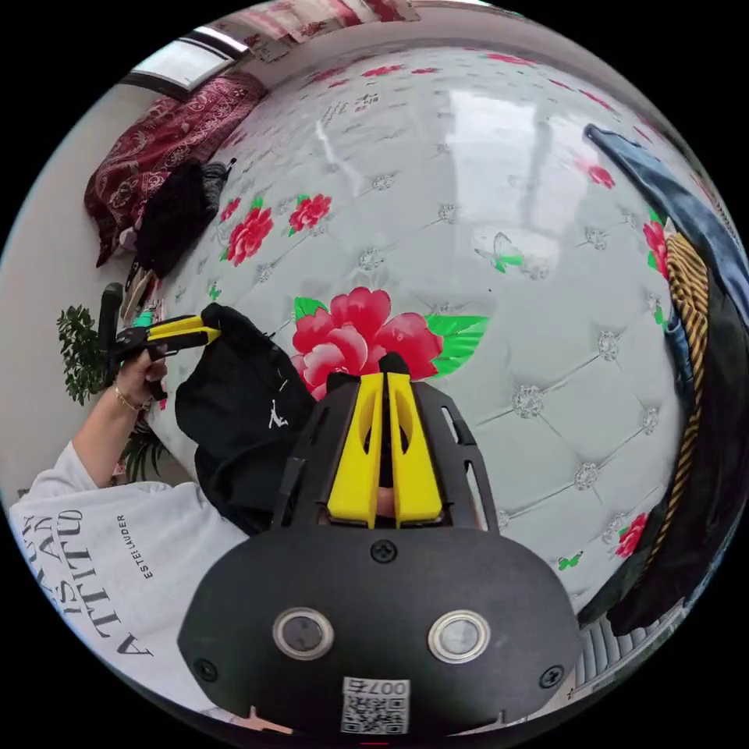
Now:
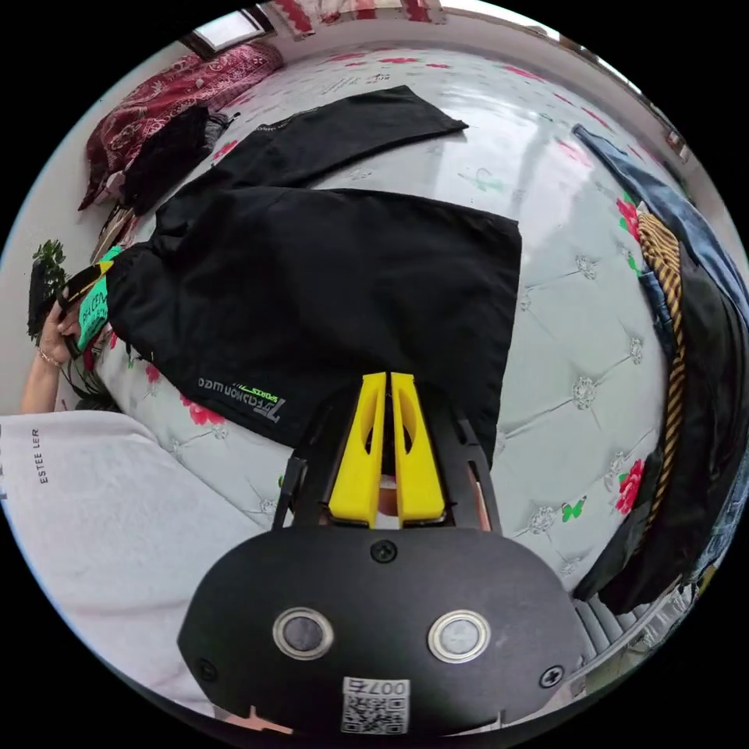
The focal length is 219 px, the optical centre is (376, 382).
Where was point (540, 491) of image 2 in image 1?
[539, 551]
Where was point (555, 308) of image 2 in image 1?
[566, 405]
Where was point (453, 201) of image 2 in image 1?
[469, 295]
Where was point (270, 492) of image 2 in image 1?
hidden
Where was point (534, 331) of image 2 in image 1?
[542, 432]
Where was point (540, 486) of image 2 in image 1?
[539, 547]
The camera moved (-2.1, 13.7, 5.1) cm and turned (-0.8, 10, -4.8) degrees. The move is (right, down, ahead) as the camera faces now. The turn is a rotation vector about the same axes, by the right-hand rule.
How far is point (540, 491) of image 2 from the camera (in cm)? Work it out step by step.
In image 1: (539, 551)
Lens distortion: too large to triangulate
Estimated depth ≈ 21.2 cm
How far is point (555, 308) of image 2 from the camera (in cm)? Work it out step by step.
In image 1: (566, 405)
Lens distortion: too large to triangulate
Estimated depth ≈ 21.1 cm
